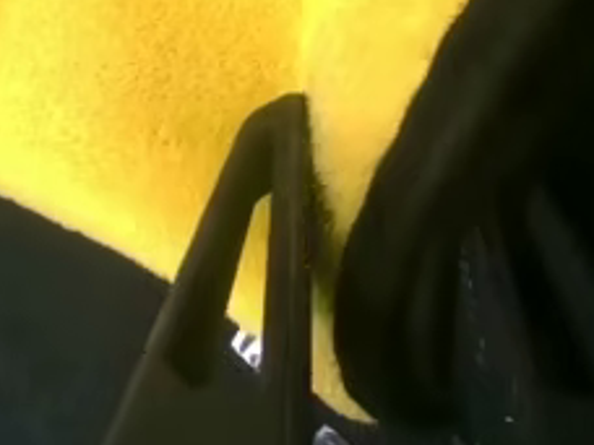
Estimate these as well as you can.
Guess how far the point at column 590, row 107 is from the lens. Report lengths in centimetres. Format: JSON -> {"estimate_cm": 13.0}
What's the z-distance of the point at column 527, row 81 from the camera? Report lengths in centimetres. Format: JSON -> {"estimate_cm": 12.3}
Which object has the greater depth, the point at column 358, row 115 or the point at column 79, row 154? Format: JSON -> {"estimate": "point at column 79, row 154"}
I'm wondering how far the point at column 24, row 253 is from the point at column 527, row 81. Report lengths in centimetres. Format: JSON -> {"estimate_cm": 12.0}
From this vantage point, how far off is the point at column 24, row 253? Report lengths in centimetres. Format: JSON -> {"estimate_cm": 19.1}
What distance separates the point at column 89, row 394 from the camera? Report lengths in centimetres. Format: JSON -> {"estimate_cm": 19.4}
depth of the point at column 3, row 438
Report lengths in centimetres. Format: JSON -> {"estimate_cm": 21.2}
I want to know how far the point at column 358, row 115 is from the point at column 79, row 154. Report lengths in centimetres. Format: JSON -> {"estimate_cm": 6.2}
